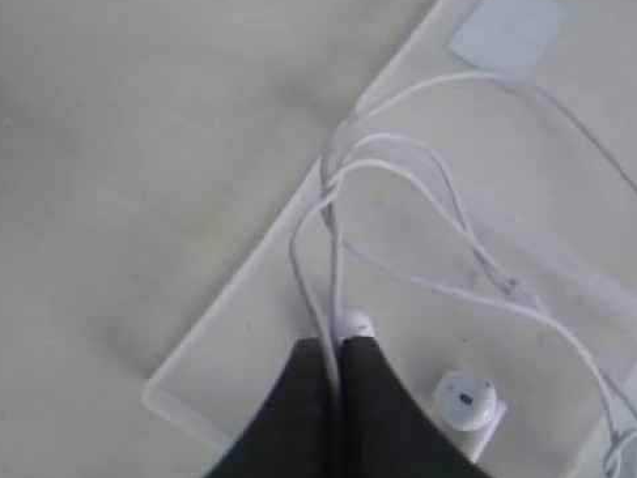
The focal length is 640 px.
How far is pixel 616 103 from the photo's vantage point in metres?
0.194

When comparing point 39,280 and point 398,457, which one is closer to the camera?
point 398,457

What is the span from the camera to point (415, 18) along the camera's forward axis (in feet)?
0.645

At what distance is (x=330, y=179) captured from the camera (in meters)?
0.191

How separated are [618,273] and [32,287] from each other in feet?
0.557

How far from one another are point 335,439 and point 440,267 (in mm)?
90

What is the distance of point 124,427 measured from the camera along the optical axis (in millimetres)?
186

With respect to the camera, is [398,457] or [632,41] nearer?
[398,457]

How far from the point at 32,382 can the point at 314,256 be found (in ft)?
0.286

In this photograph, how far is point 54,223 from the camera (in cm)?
19.0

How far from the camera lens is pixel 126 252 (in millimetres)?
190

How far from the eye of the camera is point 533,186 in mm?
192

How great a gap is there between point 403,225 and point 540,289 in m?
0.044

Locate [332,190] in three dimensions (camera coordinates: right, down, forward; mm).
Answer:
(4, -15, 191)

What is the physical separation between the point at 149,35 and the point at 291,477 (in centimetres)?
15.8

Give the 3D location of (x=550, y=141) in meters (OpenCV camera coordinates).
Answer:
(0.070, -0.029, 0.193)

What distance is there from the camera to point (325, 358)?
107 mm

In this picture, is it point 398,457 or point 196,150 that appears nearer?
point 398,457

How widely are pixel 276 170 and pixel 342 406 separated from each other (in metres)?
0.099

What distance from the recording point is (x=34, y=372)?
18.7 cm

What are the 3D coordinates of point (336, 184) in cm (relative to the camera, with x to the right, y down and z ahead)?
(0.5, -1.6, 19.1)
